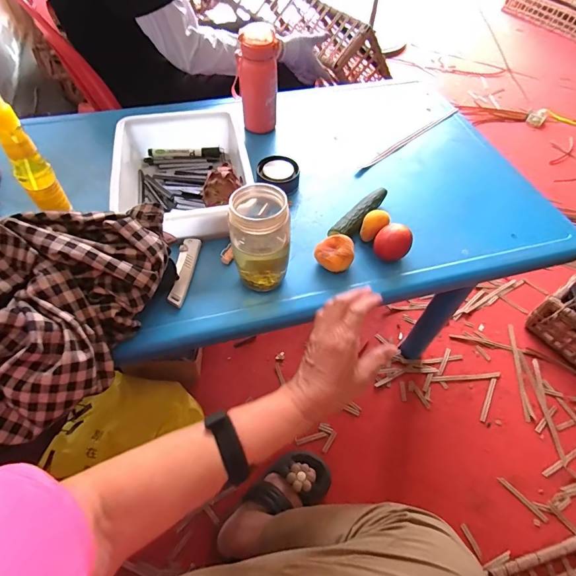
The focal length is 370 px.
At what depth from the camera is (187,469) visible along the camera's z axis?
339 mm

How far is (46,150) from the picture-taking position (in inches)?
25.22

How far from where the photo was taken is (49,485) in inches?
10.06

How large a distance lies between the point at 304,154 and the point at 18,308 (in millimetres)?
548

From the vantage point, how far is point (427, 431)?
91.4 cm

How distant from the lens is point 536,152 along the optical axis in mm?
1577

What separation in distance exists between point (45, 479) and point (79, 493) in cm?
4.6

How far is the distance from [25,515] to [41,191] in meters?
0.398

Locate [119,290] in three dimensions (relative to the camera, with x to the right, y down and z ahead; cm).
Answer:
(-19.4, 0.3, 42.3)

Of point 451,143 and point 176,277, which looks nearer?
point 176,277

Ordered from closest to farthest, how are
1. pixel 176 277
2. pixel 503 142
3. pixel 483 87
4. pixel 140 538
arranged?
pixel 140 538, pixel 176 277, pixel 503 142, pixel 483 87

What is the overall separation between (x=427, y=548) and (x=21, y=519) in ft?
1.356

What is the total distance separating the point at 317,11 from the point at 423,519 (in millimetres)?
1205

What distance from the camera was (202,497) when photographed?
0.346 metres

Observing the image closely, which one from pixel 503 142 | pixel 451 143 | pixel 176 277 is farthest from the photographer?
pixel 503 142

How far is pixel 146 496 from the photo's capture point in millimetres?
316

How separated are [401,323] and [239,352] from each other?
477 millimetres

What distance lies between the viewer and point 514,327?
107.5 cm

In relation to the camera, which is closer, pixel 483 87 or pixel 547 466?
pixel 547 466

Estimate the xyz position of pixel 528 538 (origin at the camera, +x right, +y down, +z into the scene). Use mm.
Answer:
(519, 540, 795)

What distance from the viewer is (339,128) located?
768 mm

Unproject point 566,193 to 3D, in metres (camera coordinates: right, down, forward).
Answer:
(1.083, -0.369, 1.435)

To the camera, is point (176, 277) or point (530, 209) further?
point (530, 209)
